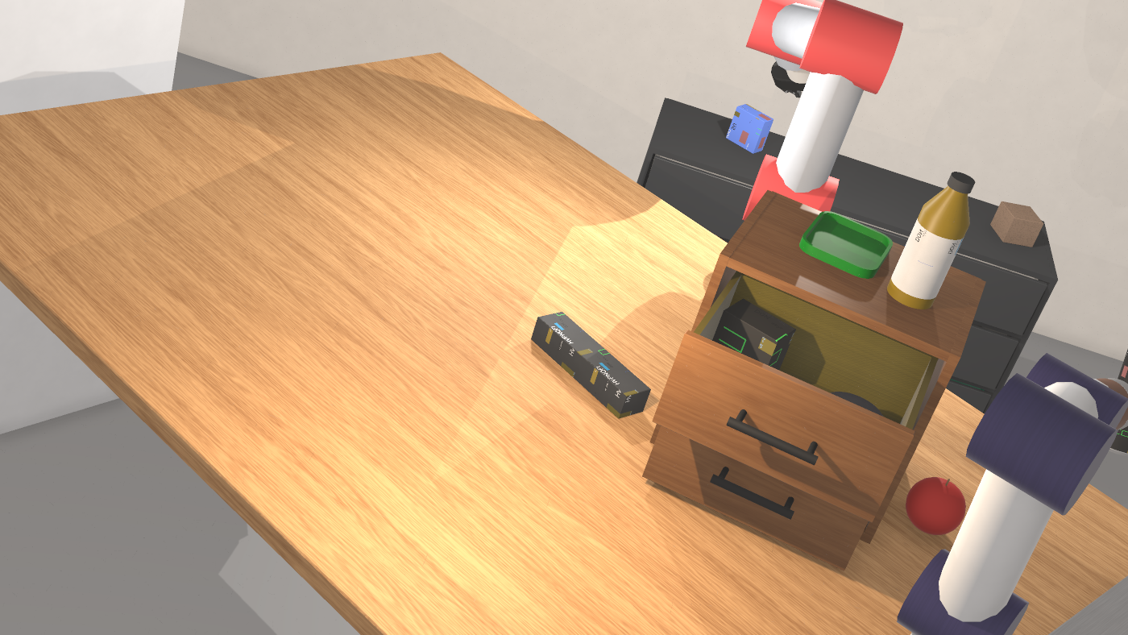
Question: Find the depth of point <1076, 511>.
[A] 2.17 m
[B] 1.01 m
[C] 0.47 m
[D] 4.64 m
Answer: [A]

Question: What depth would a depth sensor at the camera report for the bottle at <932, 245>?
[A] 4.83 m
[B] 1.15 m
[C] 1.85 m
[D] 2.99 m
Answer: [C]

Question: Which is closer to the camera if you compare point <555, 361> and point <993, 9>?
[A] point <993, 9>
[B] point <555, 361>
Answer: [B]

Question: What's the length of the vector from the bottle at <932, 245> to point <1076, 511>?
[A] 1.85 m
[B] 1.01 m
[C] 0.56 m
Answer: [C]

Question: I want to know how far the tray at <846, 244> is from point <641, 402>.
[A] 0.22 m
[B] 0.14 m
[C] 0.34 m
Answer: [C]

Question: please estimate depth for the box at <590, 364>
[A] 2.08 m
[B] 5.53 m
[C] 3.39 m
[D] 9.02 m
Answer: [A]

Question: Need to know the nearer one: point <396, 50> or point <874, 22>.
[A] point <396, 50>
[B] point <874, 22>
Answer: [B]

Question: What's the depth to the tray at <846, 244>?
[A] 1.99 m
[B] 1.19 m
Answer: [A]

